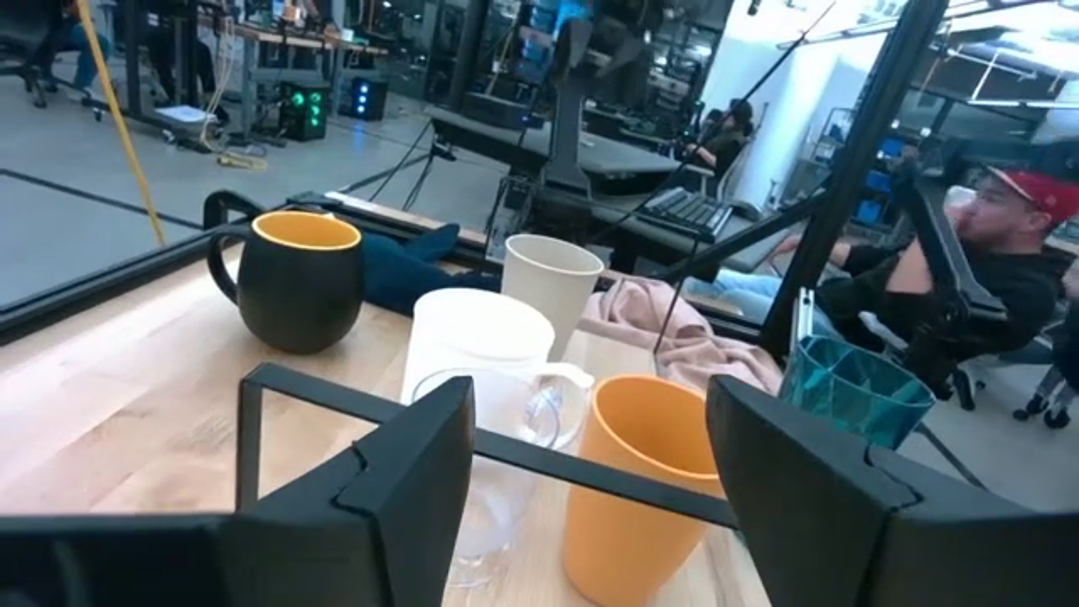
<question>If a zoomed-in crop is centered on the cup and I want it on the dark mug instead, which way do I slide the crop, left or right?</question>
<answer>left</answer>
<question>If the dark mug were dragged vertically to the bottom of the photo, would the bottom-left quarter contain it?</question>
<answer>yes</answer>
